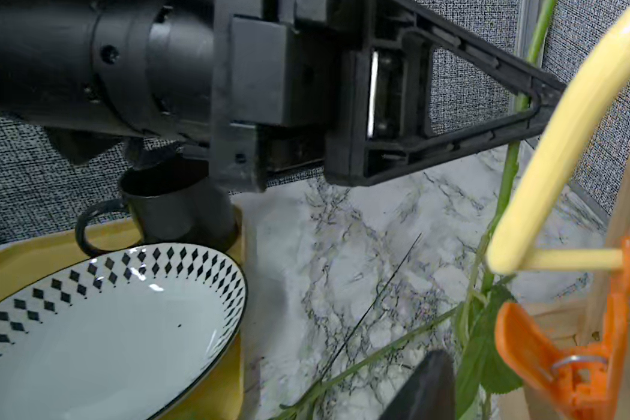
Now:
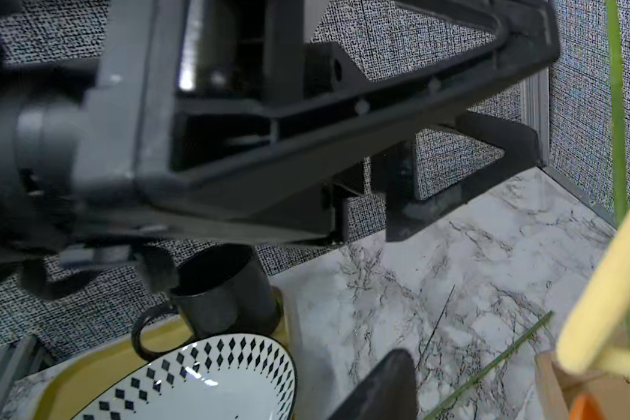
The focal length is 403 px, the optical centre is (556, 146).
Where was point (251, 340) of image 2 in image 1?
[203, 253]
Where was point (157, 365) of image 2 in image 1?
[100, 262]
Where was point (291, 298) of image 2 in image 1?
[251, 220]
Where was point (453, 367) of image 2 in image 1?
[409, 311]
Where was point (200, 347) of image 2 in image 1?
[149, 252]
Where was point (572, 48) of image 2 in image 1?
[573, 20]
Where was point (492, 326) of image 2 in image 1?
[454, 278]
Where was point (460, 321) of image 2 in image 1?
[422, 269]
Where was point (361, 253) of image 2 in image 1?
[329, 188]
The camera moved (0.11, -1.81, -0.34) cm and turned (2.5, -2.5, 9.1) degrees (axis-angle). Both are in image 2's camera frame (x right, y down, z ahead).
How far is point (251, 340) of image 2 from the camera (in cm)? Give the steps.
Same point in image 1: (203, 253)
Lens distortion: small, but non-square pixels can throw off triangulation
Depth ~ 44.7 cm
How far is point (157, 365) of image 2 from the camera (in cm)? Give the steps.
Same point in image 1: (100, 262)
Lens distortion: small, but non-square pixels can throw off triangulation
Depth ~ 42.5 cm
